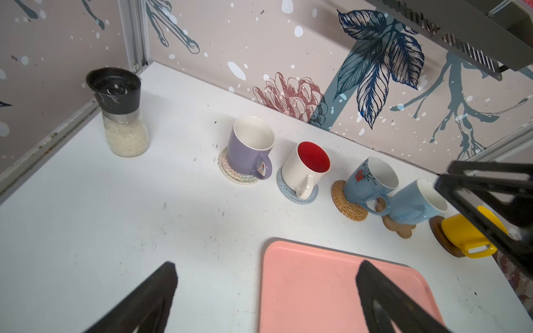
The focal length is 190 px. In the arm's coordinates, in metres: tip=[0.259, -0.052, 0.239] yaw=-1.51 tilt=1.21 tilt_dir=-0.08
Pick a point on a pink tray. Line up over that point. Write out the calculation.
Pink tray: at (309, 295)
Spot straight below the gripper: (205, 311)
Error right in the picture ~ 0.167 m
Error up in the picture ~ 0.025 m
Picture right, in the arm's axes = (cos(yaw), sin(yaw)) = (cos(-1.51), sin(-1.51)) = (0.061, -0.998)
Picture up, in the arm's axes = (-sin(yaw), cos(yaw)) = (0.998, 0.061)
Move = error right * picture right + error up * picture up = 0.167 * (0.061, -0.998) + 0.025 * (0.998, 0.061) = (0.035, -0.165) m
Goal = tip + move = (0.259, -0.052) + (0.035, -0.165) = (0.294, -0.217) m
Distance to move = sqrt(0.035**2 + (-0.165)**2) = 0.169 m
Lined up before moving (within 0.02 m)? 0.169 >= 0.02, so no
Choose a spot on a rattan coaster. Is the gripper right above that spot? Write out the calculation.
Rattan coaster: at (243, 179)
Spot straight below the gripper: (205, 311)
Error right in the picture ~ 0.034 m
Error up in the picture ~ 0.211 m
Picture right, in the arm's axes = (cos(yaw), sin(yaw)) = (cos(-1.51), sin(-1.51)) = (0.061, -0.998)
Picture up, in the arm's axes = (-sin(yaw), cos(yaw)) = (0.998, 0.061)
Move = error right * picture right + error up * picture up = 0.034 * (0.061, -0.998) + 0.211 * (0.998, 0.061) = (0.213, -0.021) m
Goal = tip + move = (0.259, -0.052) + (0.213, -0.021) = (0.472, -0.073) m
Distance to move = sqrt(0.213**2 + (-0.021)**2) = 0.214 m
Lined up (within 0.02 m)? 0.214 >= 0.02, so no
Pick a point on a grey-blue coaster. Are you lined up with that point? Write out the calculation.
Grey-blue coaster: at (287, 191)
Spot straight below the gripper: (205, 311)
Error right in the picture ~ 0.138 m
Error up in the picture ~ 0.208 m
Picture right, in the arm's axes = (cos(yaw), sin(yaw)) = (cos(-1.51), sin(-1.51)) = (0.061, -0.998)
Picture up, in the arm's axes = (-sin(yaw), cos(yaw)) = (0.998, 0.061)
Move = error right * picture right + error up * picture up = 0.138 * (0.061, -0.998) + 0.208 * (0.998, 0.061) = (0.216, -0.125) m
Goal = tip + move = (0.259, -0.052) + (0.216, -0.125) = (0.475, -0.177) m
Distance to move = sqrt(0.216**2 + (-0.125)**2) = 0.250 m
Lined up (within 0.02 m)? 0.250 >= 0.02, so no
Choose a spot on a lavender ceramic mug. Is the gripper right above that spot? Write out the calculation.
Lavender ceramic mug: at (243, 156)
Spot straight below the gripper: (205, 311)
Error right in the picture ~ 0.016 m
Error up in the picture ~ 0.217 m
Picture right, in the arm's axes = (cos(yaw), sin(yaw)) = (cos(-1.51), sin(-1.51)) = (0.061, -0.998)
Picture up, in the arm's axes = (-sin(yaw), cos(yaw)) = (0.998, 0.061)
Move = error right * picture right + error up * picture up = 0.016 * (0.061, -0.998) + 0.217 * (0.998, 0.061) = (0.218, -0.003) m
Goal = tip + move = (0.259, -0.052) + (0.218, -0.003) = (0.477, -0.055) m
Distance to move = sqrt(0.218**2 + (-0.003)**2) = 0.218 m
Lined up (within 0.02 m)? 0.218 >= 0.02, so no
